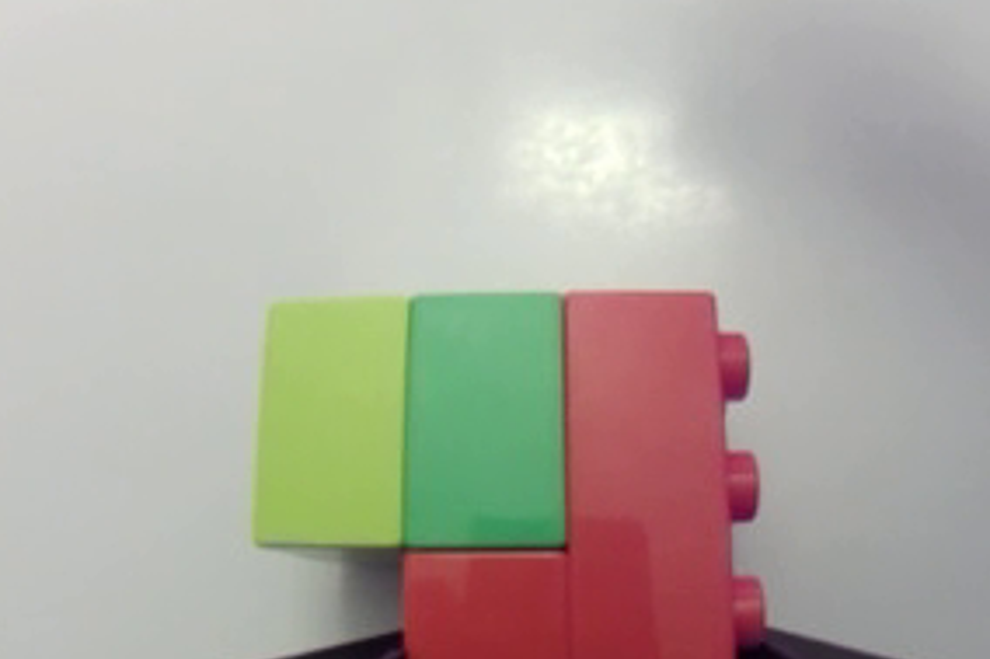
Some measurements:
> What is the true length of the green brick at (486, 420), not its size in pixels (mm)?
27 millimeters.
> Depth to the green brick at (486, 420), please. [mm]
85 millimeters.
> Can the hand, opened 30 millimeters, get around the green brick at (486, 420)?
Yes.
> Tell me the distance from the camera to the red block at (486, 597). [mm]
81 millimeters.
